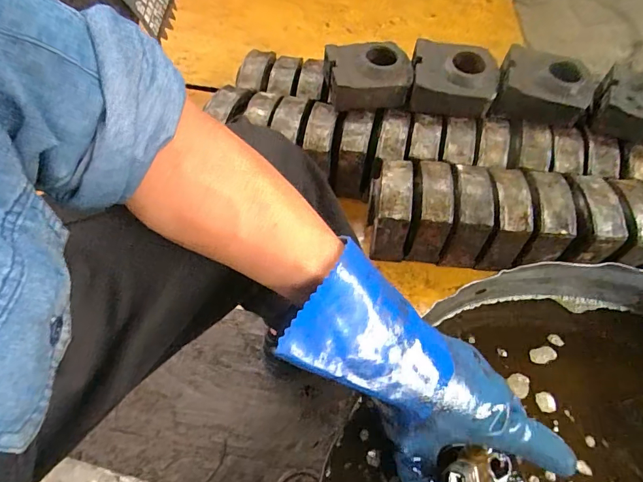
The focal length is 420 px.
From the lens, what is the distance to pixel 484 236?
842mm

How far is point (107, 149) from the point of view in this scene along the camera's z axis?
26.1 centimetres

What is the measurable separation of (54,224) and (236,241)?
0.363ft

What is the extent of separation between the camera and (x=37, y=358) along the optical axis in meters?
0.22

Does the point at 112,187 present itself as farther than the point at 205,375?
No

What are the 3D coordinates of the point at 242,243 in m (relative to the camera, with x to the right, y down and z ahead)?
(-0.056, 0.002, 0.298)

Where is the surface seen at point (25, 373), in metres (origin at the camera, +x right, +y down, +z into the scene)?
(-0.150, 0.067, 0.213)

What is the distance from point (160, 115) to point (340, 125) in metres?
0.73

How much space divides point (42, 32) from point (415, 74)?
83.5cm

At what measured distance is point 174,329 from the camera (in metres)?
0.38

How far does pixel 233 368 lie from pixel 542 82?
883 mm

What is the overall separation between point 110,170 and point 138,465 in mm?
633

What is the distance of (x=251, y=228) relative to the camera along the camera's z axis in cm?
29.6

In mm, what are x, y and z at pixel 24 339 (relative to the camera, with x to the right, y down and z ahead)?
(-152, 51, 216)

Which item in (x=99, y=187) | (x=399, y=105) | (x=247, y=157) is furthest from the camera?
(x=399, y=105)

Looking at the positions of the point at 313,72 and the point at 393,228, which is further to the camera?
the point at 313,72

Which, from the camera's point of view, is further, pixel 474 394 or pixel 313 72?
pixel 313 72

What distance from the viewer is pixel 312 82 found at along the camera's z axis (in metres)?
1.05

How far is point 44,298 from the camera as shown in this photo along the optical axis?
9.00 inches

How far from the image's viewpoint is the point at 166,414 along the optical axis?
2.495 feet

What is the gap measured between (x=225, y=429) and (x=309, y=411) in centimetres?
14.9

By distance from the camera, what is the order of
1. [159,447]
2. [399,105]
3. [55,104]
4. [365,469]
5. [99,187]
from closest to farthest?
[55,104] → [99,187] → [365,469] → [159,447] → [399,105]

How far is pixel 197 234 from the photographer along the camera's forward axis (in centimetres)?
30.5
